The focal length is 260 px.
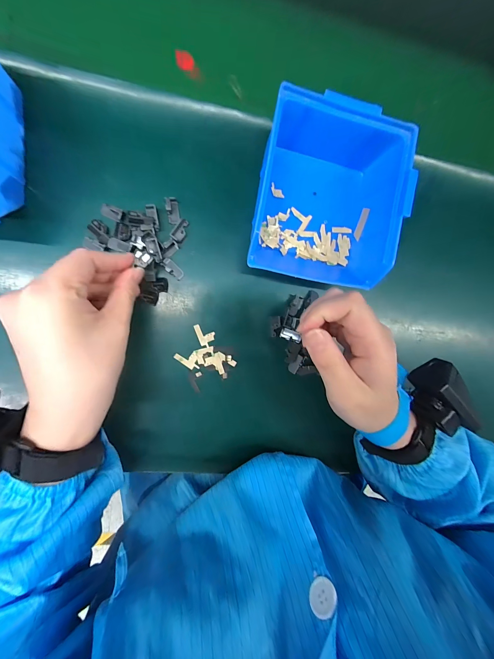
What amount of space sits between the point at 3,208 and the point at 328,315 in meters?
0.26

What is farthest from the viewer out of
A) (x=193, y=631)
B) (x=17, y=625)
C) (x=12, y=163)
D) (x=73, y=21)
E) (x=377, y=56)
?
(x=377, y=56)

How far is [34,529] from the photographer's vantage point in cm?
17.1

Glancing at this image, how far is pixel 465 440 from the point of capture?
0.23m

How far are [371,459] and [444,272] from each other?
0.73 m

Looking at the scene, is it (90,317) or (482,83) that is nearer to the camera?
(90,317)

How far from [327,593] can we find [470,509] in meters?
0.15

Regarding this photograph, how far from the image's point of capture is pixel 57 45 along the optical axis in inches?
21.44

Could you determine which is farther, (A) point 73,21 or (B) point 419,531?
(A) point 73,21

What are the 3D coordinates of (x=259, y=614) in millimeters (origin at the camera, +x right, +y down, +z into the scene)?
(8, 168, 153)

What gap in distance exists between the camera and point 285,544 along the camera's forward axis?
0.20m

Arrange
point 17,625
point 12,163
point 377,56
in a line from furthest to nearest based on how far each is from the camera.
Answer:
point 377,56 > point 12,163 > point 17,625

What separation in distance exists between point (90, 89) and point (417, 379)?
386 mm

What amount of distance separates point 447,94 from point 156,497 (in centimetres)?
98.2

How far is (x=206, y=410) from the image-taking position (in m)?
0.27

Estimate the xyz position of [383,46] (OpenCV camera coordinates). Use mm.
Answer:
(372, -768, 705)

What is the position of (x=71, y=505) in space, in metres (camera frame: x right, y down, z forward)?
(-0.127, 0.127, 0.187)

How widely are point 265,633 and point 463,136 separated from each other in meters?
0.85

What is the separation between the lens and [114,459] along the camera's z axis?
226mm

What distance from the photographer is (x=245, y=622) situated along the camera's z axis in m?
0.15

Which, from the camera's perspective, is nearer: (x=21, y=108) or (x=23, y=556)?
(x=23, y=556)

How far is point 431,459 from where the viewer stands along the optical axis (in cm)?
22.5

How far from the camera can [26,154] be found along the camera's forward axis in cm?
22.8
